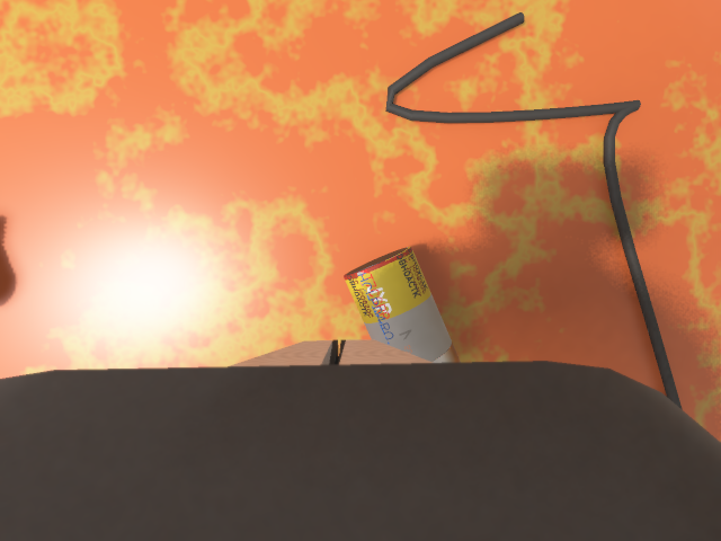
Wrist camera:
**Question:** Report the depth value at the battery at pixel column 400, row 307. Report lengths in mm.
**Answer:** 156

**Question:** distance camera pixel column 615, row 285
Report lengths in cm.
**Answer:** 19.6

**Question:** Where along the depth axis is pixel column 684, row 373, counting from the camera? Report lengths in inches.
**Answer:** 7.9

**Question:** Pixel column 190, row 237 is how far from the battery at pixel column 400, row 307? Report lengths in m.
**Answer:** 0.105

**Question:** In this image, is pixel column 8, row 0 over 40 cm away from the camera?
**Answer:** No.

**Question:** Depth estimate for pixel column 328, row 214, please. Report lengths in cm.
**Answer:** 18.5

